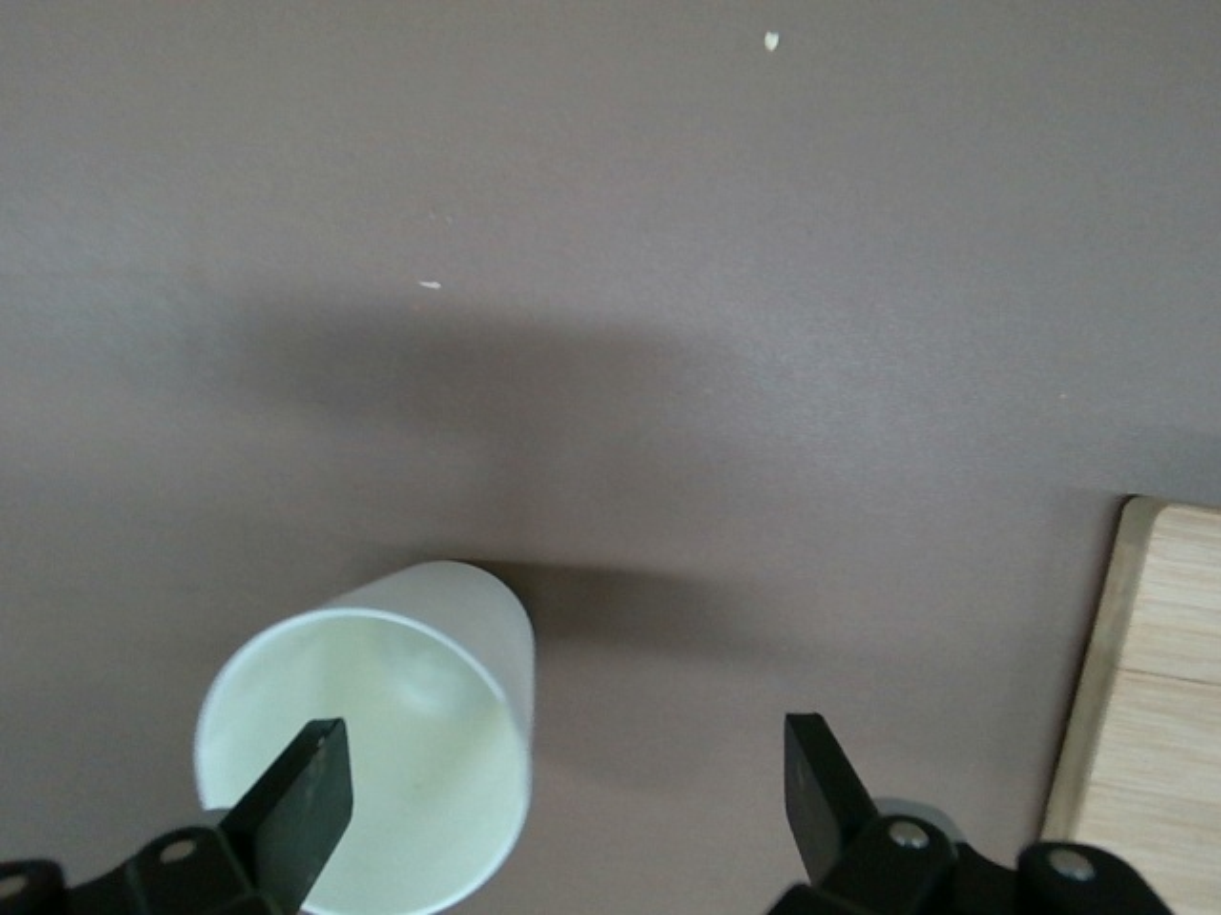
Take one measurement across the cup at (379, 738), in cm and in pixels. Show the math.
Physical span ≈ 7.7 cm
Edge pixels: (195, 738), (529, 738)
Apparent span = 529 - 195 = 334 px
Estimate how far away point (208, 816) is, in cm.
23.5
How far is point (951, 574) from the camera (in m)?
0.235
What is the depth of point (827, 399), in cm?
23.0
